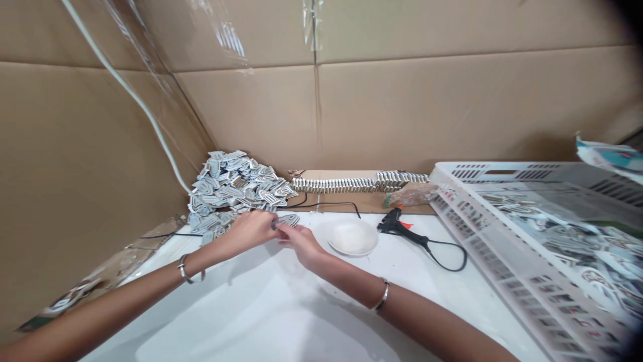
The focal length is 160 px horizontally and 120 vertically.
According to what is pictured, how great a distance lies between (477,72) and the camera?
1.199 ft

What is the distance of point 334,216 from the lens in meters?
0.460

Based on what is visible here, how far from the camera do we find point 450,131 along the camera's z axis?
432mm

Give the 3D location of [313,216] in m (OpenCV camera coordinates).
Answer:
(-0.003, 0.143, 0.463)

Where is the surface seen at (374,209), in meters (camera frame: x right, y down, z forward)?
(0.178, 0.119, 0.472)

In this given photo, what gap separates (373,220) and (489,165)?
398mm

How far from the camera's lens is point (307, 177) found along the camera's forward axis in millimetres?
696

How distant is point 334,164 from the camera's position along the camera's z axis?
54.1 cm

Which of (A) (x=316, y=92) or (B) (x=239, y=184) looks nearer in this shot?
(A) (x=316, y=92)

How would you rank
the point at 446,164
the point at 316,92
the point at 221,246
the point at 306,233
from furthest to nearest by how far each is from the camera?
the point at 446,164 → the point at 316,92 → the point at 306,233 → the point at 221,246

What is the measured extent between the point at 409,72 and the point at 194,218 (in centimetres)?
75.0

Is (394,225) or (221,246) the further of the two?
(394,225)

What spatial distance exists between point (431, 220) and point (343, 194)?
0.866 feet

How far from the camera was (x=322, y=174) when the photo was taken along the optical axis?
0.699 meters

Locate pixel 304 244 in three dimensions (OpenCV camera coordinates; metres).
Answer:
(-0.018, 0.148, 0.274)

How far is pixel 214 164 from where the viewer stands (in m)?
0.457

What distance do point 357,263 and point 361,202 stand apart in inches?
8.96

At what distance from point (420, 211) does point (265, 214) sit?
0.442 meters

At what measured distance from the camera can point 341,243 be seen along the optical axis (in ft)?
1.157

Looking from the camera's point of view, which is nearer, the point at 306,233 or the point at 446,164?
the point at 306,233

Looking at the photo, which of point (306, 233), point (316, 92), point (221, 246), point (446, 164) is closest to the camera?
point (221, 246)

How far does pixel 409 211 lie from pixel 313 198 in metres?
0.297

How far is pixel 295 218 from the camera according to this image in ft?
1.152
